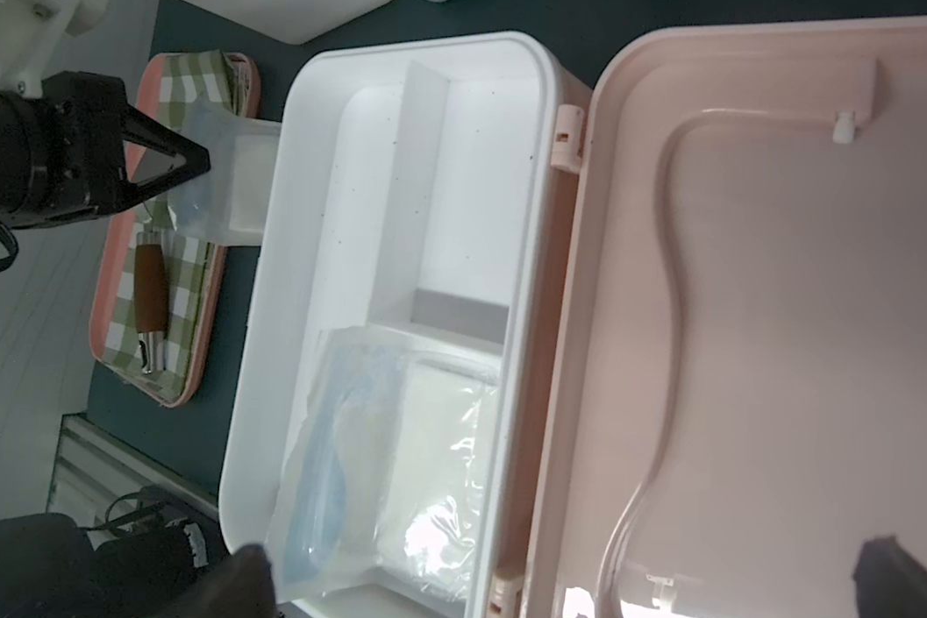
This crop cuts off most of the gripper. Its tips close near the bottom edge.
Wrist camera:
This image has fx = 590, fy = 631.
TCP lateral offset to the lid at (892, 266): Right by 10.0 cm.
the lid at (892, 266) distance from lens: 17.5 cm.
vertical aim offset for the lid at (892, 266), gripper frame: Up by 0.5 cm.
